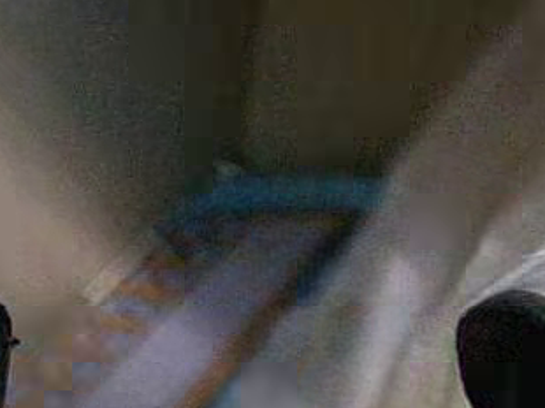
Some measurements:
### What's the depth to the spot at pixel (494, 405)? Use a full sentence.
Along the camera's viewing axis, the spot at pixel (494, 405) is 97mm out.

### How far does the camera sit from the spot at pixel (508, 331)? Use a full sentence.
The spot at pixel (508, 331) lies at roughly 95mm from the camera.

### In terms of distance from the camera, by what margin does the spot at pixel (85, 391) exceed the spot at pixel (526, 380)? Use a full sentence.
The depth gap between the spot at pixel (526, 380) and the farther spot at pixel (85, 391) is 389mm.

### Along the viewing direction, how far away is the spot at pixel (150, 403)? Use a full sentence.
Seen from the camera, the spot at pixel (150, 403) lies at a depth of 454mm.

